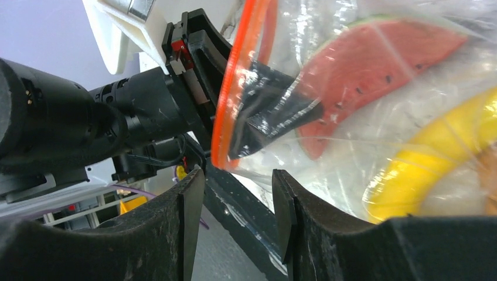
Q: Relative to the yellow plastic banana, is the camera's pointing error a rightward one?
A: no
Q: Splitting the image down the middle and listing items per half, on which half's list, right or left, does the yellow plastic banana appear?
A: right
